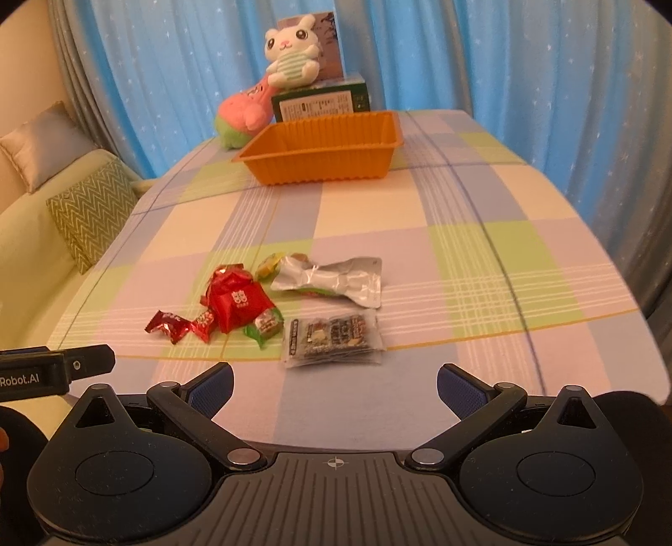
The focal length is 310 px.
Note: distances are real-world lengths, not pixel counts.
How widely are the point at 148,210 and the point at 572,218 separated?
0.755m

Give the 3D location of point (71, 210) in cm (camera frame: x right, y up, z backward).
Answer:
(-104.8, 31.7, -89.3)

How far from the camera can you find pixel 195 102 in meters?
0.980

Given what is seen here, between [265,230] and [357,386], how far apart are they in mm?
265

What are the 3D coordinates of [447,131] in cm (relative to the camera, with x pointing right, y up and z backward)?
(25.0, 35.3, -60.2)

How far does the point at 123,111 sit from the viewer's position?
1.052m

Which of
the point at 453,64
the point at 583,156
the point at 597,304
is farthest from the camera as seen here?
the point at 583,156

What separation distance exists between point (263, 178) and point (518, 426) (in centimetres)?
50.4

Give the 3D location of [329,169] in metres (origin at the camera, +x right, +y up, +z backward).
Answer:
(-0.009, 0.187, -0.464)

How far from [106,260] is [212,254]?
0.249 m

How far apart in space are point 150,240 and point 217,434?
506 mm

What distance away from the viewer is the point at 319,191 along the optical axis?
1.558 ft

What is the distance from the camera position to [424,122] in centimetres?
65.6

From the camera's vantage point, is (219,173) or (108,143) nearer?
(219,173)

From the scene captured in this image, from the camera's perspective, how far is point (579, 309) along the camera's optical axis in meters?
0.248

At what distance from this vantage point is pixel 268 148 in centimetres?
55.7

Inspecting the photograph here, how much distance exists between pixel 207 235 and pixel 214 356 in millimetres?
226

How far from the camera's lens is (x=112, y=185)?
3.448 feet

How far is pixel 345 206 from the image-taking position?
434 mm

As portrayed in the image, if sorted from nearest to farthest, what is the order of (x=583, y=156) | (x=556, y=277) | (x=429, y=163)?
(x=556, y=277) → (x=429, y=163) → (x=583, y=156)

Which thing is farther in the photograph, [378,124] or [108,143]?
[108,143]

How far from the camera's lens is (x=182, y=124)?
42.98 inches

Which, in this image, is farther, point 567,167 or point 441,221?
point 567,167
